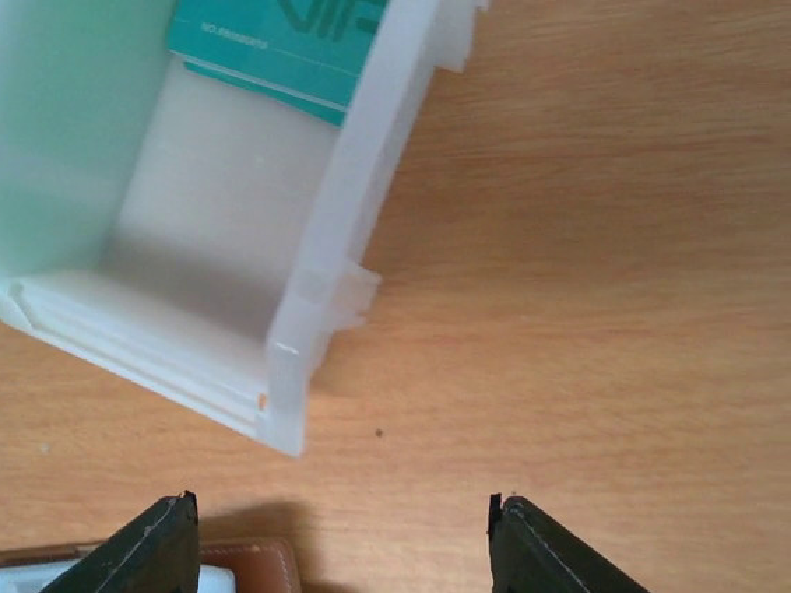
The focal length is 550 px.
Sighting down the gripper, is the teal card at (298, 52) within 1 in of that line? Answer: no
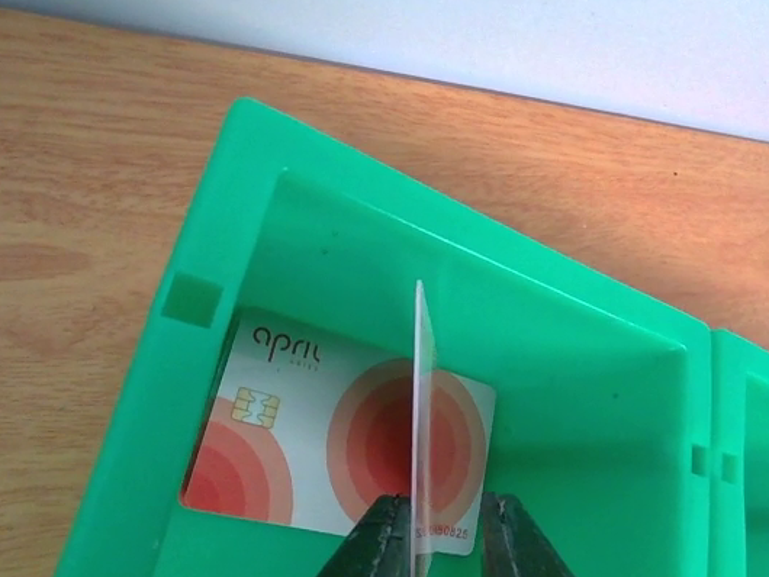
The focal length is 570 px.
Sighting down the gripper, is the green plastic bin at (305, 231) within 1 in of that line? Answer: no
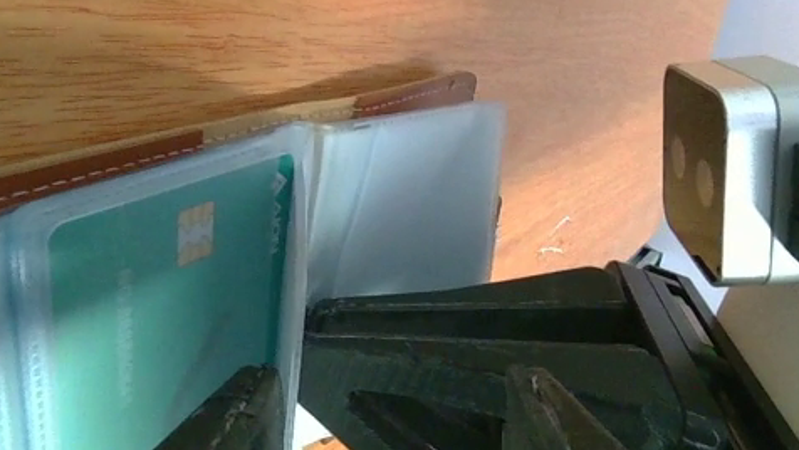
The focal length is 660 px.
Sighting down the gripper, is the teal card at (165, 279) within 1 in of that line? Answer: no
